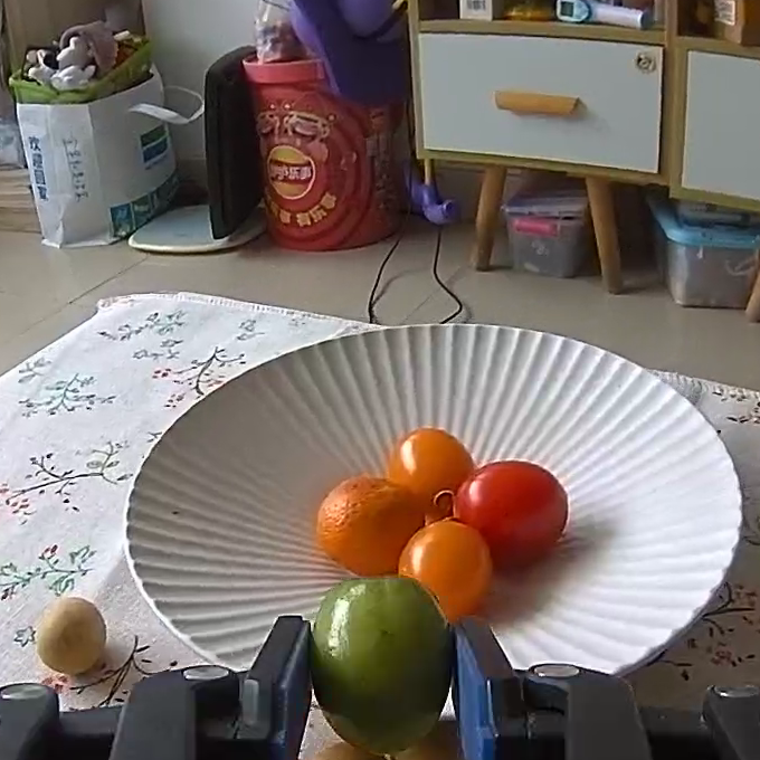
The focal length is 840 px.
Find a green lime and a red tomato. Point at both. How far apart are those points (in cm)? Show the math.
Green lime: at (382, 649), depth ≈ 13.2 cm
Red tomato: at (512, 503), depth ≈ 27.3 cm
Gap in the image plane ≈ 4.6 cm
Depth gap = 27.3 - 13.2 = 14.1 cm
Total distance = sqrt(gap in the image plane^2 + depth gap^2) = sqrt(4.6^2 + 14.1^2) = 14.8 cm
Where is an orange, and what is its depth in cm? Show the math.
Position in the image: (370, 519)
Opposite edges: (341, 565), (389, 483)
Apparent size = sqrt((389 - 341)^2 + (565 - 483)^2) = 95 px
Physical size ≈ 3.2 cm
Distance = focal length * physical size / apparent size = 840 * 3.2 / 95 = 28.3 cm
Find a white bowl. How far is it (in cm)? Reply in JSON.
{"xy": [220, 509], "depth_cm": 29.7}
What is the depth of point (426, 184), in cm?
129.4
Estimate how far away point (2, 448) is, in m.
0.39
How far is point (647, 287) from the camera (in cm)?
123.6
